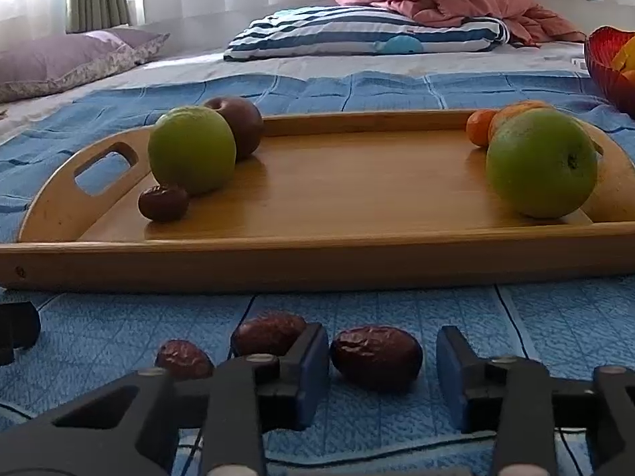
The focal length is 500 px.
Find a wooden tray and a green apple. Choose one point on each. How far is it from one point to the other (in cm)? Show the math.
Wooden tray: at (380, 200), depth ≈ 30.1 cm
Green apple: at (540, 157), depth ≈ 24.4 cm
Offset in the image plane ≈ 8.4 cm
Depth offset = 30.1 - 24.4 = 5.7 cm
Straight-line distance = sqrt(offset in the image plane^2 + depth offset^2) = sqrt(8.4^2 + 5.7^2) = 10.2 cm
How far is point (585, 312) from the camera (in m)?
0.194
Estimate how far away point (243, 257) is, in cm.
21.0
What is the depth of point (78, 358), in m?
0.169
